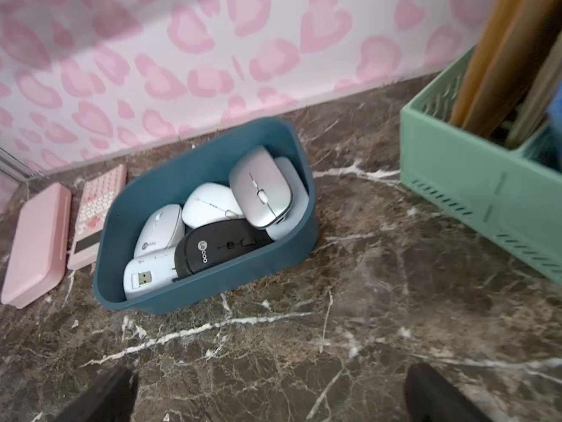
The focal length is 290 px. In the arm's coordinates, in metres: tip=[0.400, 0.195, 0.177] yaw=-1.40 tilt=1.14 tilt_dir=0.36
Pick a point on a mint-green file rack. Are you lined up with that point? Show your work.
Mint-green file rack: at (501, 210)
Spot straight below the gripper: (348, 420)
Error right in the image ≈ 0.136 m
Error up in the image ≈ 0.114 m
Image right, in the arm's axes = (cos(yaw), sin(yaw)) = (cos(-1.40), sin(-1.40)) = (0.170, -0.985)
Image up, in the arm's axes = (-sin(yaw), cos(yaw)) = (0.985, 0.170)
Move = error right × image right + error up × image up = 0.136 × (0.170, -0.985) + 0.114 × (0.985, 0.170) = (0.135, -0.115) m
New position = tip + move = (0.400, 0.195) + (0.135, -0.115) = (0.535, 0.080) m
Length of the move = √(0.135² + (-0.115)²) = 0.177 m
Lined up (within 0.02 m)? 0.177 ≥ 0.02, so no
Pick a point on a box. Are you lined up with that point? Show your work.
Box: at (213, 280)
Spot straight below the gripper: (348, 420)
Error right in the image ≈ -0.097 m
Error up in the image ≈ 0.100 m
Image right, in the arm's axes = (cos(yaw), sin(yaw)) = (cos(-1.40), sin(-1.40)) = (0.170, -0.985)
Image up, in the arm's axes = (-sin(yaw), cos(yaw)) = (0.985, 0.170)
Move = error right × image right + error up × image up = -0.097 × (0.170, -0.985) + 0.100 × (0.985, 0.170) = (0.082, 0.113) m
New position = tip + move = (0.400, 0.195) + (0.082, 0.113) = (0.482, 0.308) m
Length of the move = √(0.082² + 0.113²) = 0.140 m
Lined up (within 0.02 m)? 0.140 ≥ 0.02, so no
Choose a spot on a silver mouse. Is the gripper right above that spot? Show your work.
Silver mouse: at (260, 188)
Spot straight below the gripper: (348, 420)
Error right in the image ≈ -0.048 m
Error up in the image ≈ 0.184 m
Image right, in the arm's axes = (cos(yaw), sin(yaw)) = (cos(-1.40), sin(-1.40)) = (0.170, -0.985)
Image up, in the arm's axes = (-sin(yaw), cos(yaw)) = (0.985, 0.170)
Move = error right × image right + error up × image up = -0.048 × (0.170, -0.985) + 0.184 × (0.985, 0.170) = (0.173, 0.079) m
New position = tip + move = (0.400, 0.195) + (0.173, 0.079) = (0.573, 0.274) m
Length of the move = √(0.173² + 0.079²) = 0.190 m
Lined up (within 0.02 m)? 0.190 ≥ 0.02, so no
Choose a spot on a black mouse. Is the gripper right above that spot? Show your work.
Black mouse: at (218, 245)
Spot straight below the gripper: (348, 420)
Error right in the image ≈ -0.096 m
Error up in the image ≈ 0.133 m
Image right, in the arm's axes = (cos(yaw), sin(yaw)) = (cos(-1.40), sin(-1.40)) = (0.170, -0.985)
Image up, in the arm's axes = (-sin(yaw), cos(yaw)) = (0.985, 0.170)
Move = error right × image right + error up × image up = -0.096 × (0.170, -0.985) + 0.133 × (0.985, 0.170) = (0.115, 0.117) m
New position = tip + move = (0.400, 0.195) + (0.115, 0.117) = (0.515, 0.312) m
Length of the move = √(0.115² + 0.117²) = 0.164 m
Lined up (within 0.02 m)? 0.164 ≥ 0.02, so no
